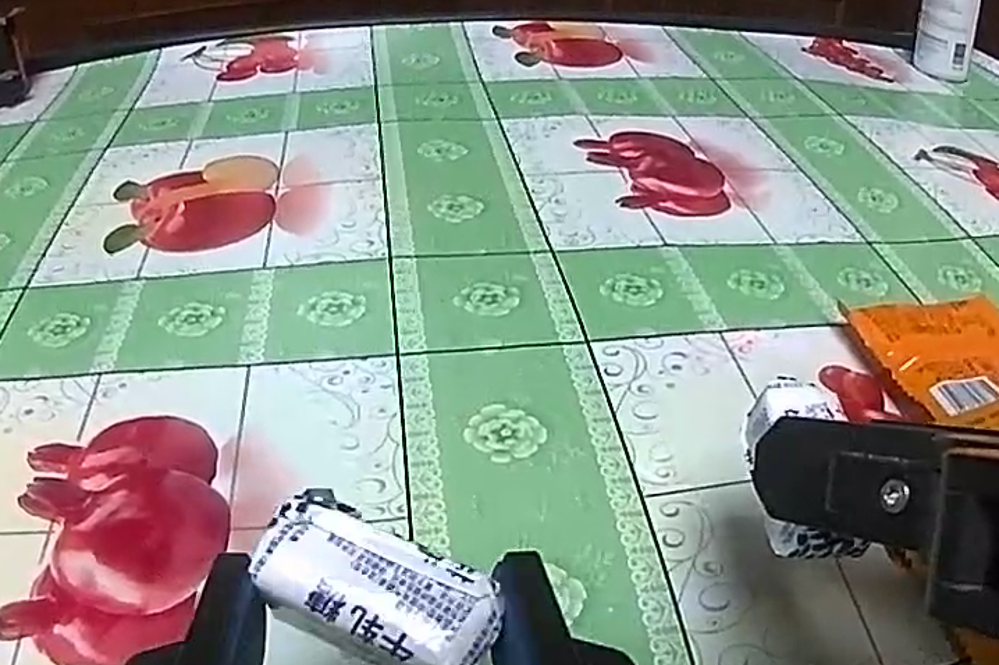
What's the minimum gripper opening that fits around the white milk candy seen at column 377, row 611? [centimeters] around 1.7 cm
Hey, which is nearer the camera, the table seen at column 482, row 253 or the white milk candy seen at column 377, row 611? the white milk candy
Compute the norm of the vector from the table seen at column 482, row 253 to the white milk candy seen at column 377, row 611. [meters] around 0.226 m
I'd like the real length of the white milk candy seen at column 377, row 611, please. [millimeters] around 34 mm
